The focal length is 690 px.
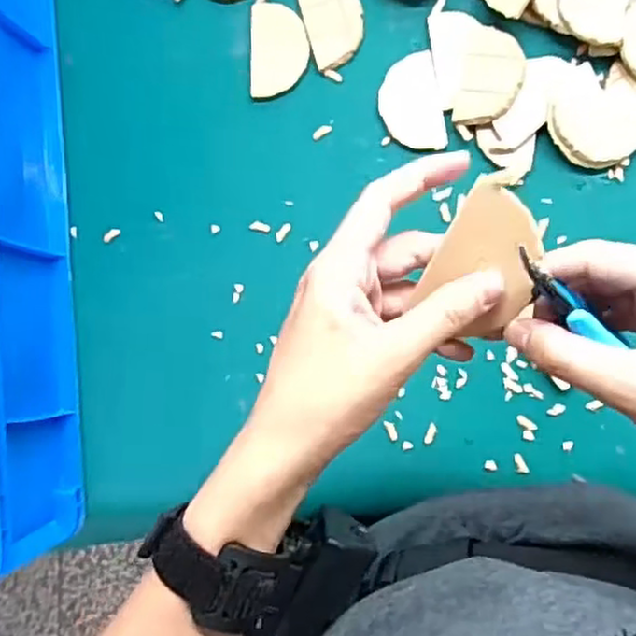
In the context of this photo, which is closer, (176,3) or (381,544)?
(381,544)

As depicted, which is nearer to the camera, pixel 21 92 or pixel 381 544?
pixel 381 544

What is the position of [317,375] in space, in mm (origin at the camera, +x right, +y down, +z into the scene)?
(0, 23, 271)

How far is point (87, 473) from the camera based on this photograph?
0.525m

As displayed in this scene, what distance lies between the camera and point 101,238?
0.538m

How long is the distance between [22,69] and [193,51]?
0.129 m

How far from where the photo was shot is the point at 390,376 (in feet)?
0.880

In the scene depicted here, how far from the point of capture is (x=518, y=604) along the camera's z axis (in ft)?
0.872

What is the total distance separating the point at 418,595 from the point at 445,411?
196mm

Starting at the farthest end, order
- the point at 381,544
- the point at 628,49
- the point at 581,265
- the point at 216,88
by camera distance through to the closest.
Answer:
the point at 216,88 → the point at 628,49 → the point at 381,544 → the point at 581,265

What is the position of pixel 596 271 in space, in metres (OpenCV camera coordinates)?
(0.109, -0.018, 0.267)

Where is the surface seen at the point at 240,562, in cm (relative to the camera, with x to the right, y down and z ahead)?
(-3.1, 9.8, 27.8)

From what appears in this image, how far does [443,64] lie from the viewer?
49.1 cm

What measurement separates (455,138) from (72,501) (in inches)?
15.14

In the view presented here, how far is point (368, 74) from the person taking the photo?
0.508 metres

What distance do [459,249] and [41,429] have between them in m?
0.366

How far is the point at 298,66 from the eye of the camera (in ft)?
1.701

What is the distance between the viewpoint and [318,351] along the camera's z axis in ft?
0.895

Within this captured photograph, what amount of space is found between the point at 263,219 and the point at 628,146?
10.28 inches

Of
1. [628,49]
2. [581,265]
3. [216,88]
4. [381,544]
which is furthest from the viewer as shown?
[216,88]

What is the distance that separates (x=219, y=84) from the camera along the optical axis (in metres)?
0.528

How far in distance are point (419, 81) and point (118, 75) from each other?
0.232 metres

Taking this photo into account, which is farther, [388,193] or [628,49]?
[628,49]
